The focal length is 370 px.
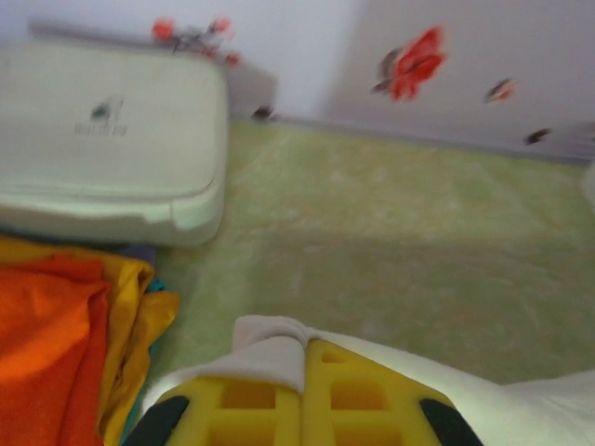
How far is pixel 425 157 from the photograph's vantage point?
1.934 feet

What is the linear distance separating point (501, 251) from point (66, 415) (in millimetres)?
536

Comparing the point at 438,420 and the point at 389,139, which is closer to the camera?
the point at 438,420

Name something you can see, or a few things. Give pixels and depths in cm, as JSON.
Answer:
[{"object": "folded orange t-shirt", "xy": [46, 354], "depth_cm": 27.2}, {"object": "white rigid rounded box", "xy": [112, 139], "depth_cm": 37.4}, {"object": "folded yellow t-shirt", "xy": [130, 326], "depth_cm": 31.0}]

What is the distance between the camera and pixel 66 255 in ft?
1.068

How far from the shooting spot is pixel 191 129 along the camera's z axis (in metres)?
0.402

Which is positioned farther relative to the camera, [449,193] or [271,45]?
[449,193]

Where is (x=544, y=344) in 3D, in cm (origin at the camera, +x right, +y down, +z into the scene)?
(31.0, 15.3, 45.4)

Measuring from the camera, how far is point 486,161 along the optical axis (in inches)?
24.24

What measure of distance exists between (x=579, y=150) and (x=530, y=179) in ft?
0.515

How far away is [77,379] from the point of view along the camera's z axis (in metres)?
0.273

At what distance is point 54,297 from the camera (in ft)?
0.948

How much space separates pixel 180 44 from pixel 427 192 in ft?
1.329

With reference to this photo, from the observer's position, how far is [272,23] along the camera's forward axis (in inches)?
18.21

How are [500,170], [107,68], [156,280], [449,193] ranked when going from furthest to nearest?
[500,170]
[449,193]
[107,68]
[156,280]

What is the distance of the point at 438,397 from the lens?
0.064 meters

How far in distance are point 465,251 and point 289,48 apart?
14.50 inches

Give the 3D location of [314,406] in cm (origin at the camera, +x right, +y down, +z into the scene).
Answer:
(0.3, 3.1, 6.1)
